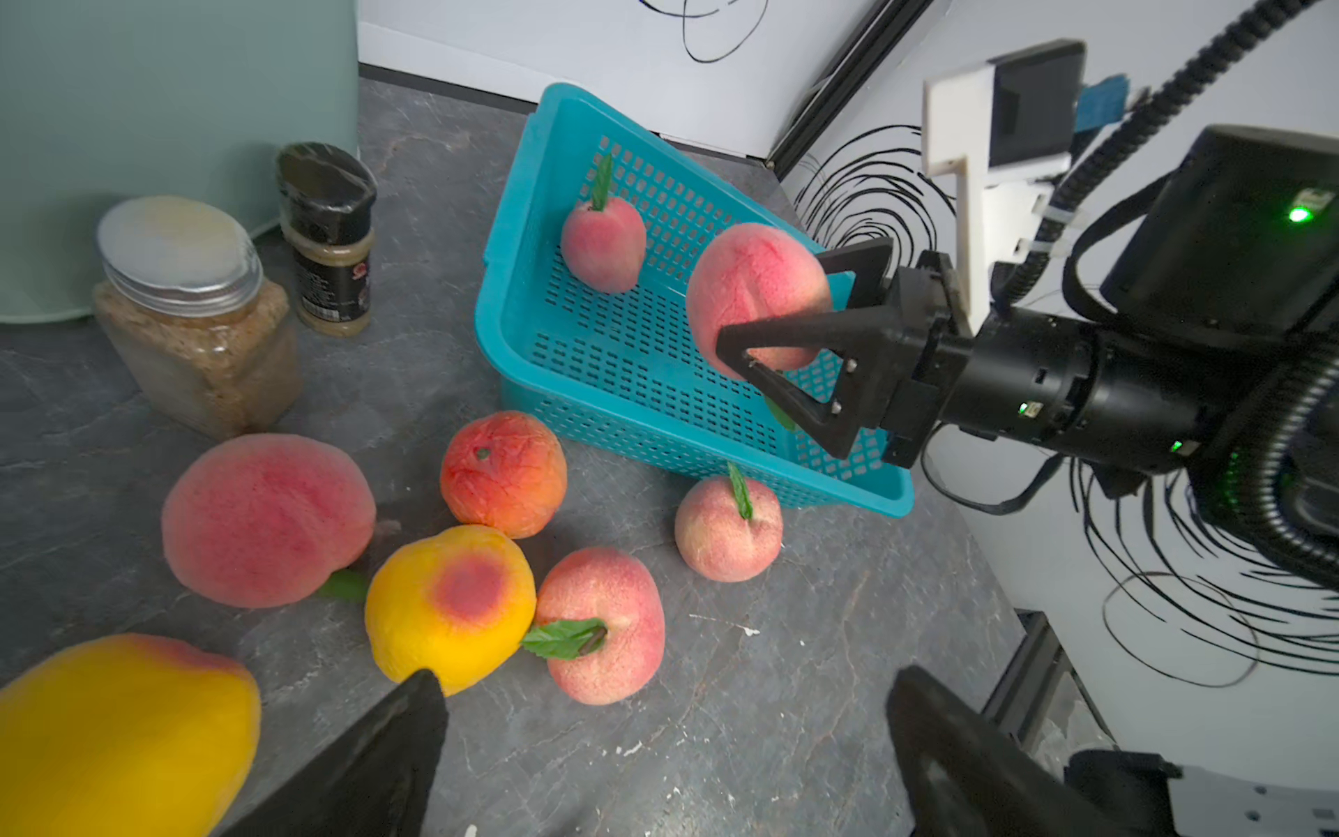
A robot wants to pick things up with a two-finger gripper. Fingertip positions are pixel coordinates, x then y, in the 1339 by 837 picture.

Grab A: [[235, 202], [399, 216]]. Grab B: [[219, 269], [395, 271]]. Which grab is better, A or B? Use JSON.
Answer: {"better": "A", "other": "slips"}

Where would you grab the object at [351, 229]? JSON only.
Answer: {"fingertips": [[250, 210], [395, 235]]}

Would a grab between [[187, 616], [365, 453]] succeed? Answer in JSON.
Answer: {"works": true}

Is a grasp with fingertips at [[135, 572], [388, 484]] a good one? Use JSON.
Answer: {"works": true}

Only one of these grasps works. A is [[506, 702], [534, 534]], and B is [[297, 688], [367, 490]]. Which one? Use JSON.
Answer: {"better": "A", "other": "misses"}

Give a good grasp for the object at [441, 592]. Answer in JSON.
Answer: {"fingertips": [[522, 681], [528, 540]]}

